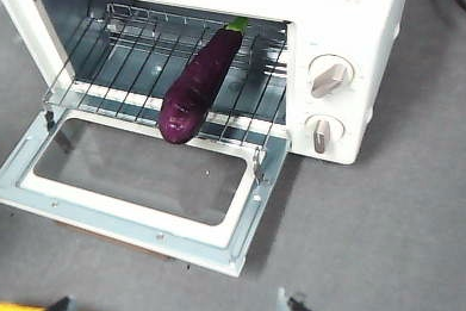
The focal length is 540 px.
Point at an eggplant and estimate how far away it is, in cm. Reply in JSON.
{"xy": [188, 99], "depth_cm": 49.2}
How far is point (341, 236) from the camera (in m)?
0.534
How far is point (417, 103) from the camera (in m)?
0.600
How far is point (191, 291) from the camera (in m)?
0.529
